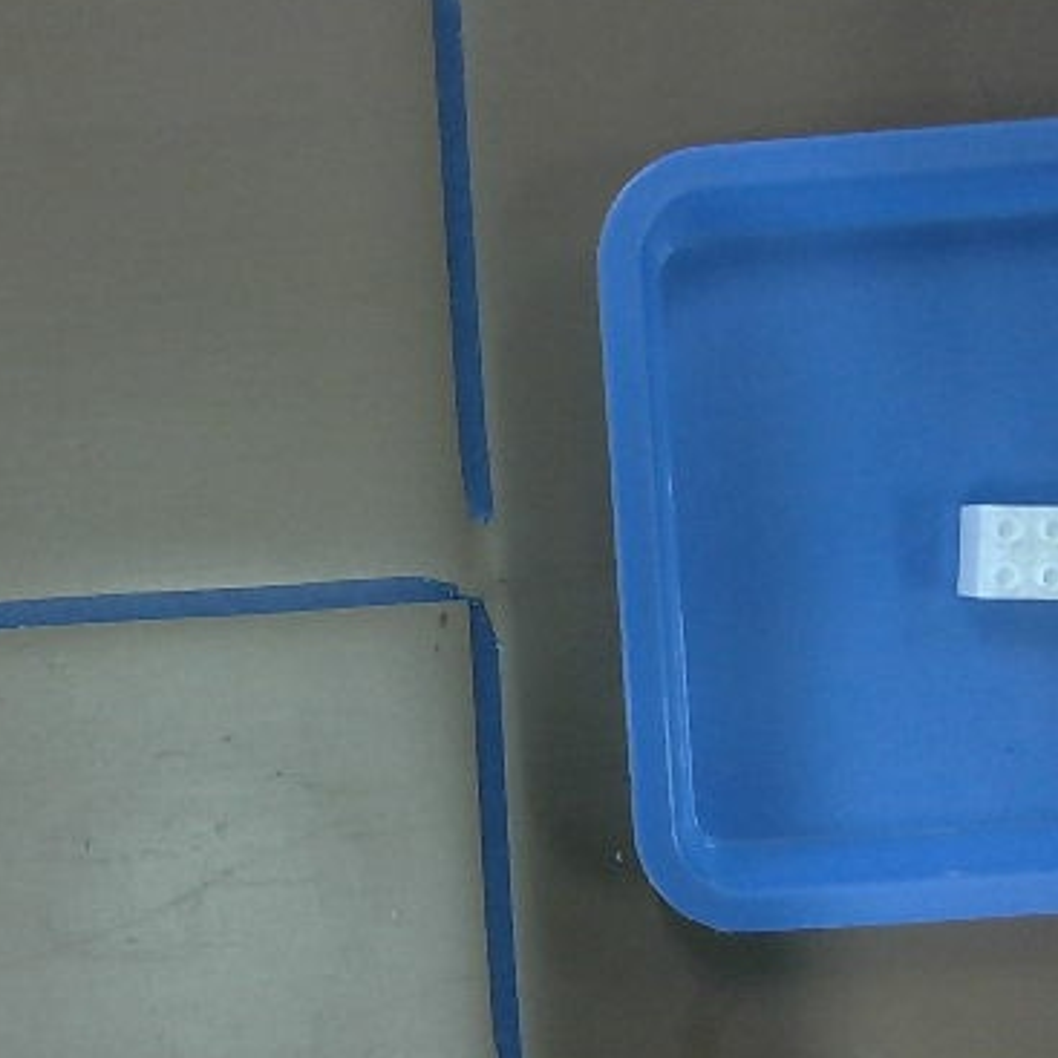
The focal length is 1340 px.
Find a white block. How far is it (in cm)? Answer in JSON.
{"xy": [1013, 546], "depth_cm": 46.0}
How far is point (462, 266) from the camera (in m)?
0.482
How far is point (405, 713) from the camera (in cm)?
49.3
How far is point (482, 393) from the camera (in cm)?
48.4
